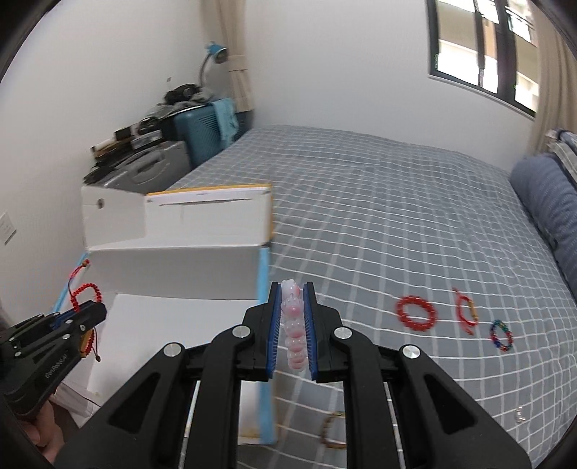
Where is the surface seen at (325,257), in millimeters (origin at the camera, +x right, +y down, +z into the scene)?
(62, 44, 443)

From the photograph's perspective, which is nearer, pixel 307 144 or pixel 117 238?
pixel 117 238

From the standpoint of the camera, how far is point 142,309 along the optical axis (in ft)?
1.063

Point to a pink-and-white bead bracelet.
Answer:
(294, 324)

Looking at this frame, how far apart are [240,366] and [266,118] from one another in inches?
53.54

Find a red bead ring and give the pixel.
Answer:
(414, 313)

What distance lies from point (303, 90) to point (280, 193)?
747 millimetres

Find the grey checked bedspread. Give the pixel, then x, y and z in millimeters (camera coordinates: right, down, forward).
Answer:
(379, 224), at (217, -27, 540)

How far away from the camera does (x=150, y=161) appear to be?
704 millimetres

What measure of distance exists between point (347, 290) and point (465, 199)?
675 mm

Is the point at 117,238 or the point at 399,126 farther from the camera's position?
the point at 399,126

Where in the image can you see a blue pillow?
(548,194)

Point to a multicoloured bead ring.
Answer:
(501,335)

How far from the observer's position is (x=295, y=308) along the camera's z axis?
115mm

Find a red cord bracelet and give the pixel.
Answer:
[465,314]

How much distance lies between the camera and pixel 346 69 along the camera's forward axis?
87.9 centimetres

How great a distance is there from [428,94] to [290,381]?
1.248 meters

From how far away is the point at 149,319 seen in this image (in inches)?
12.22

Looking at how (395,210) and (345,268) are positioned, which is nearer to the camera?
(345,268)

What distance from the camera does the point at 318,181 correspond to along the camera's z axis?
740mm

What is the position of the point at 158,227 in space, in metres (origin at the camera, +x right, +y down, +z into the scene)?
(-0.347, -0.019, 0.493)

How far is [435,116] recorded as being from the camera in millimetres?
845

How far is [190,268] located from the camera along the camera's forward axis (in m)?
0.303
